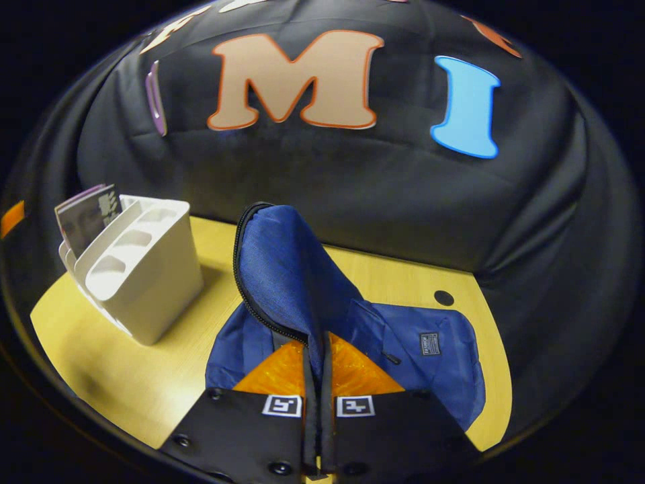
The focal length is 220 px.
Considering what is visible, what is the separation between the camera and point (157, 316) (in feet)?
0.824

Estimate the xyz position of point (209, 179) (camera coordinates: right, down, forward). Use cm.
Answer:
(-29.2, -18.8, 48.3)

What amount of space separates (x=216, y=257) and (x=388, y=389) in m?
0.484

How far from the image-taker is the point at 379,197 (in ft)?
1.391

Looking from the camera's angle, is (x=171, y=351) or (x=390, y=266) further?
(x=390, y=266)

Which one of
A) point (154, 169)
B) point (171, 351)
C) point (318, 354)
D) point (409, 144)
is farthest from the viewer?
point (154, 169)

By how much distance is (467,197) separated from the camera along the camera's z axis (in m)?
0.371

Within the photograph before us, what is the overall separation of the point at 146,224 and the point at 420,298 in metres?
0.544

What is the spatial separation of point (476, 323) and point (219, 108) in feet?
2.454

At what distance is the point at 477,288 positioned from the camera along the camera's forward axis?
0.440 m

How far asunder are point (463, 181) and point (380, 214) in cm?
20.3

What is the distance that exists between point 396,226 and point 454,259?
0.198 m

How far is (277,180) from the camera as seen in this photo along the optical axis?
450mm

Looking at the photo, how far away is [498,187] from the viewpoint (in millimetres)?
332

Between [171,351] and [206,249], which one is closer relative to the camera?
[171,351]

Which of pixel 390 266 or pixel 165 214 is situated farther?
pixel 390 266

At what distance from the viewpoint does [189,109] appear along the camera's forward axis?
1.129 ft

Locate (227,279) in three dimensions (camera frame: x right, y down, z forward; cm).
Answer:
(-19.7, 8.6, 40.7)

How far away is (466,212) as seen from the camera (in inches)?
15.43

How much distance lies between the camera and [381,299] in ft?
1.292

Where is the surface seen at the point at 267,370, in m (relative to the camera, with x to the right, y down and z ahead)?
(-0.028, 0.073, 0.087)

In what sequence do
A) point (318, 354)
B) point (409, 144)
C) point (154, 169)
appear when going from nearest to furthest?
1. point (318, 354)
2. point (409, 144)
3. point (154, 169)

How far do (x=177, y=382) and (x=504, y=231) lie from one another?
2.396 feet
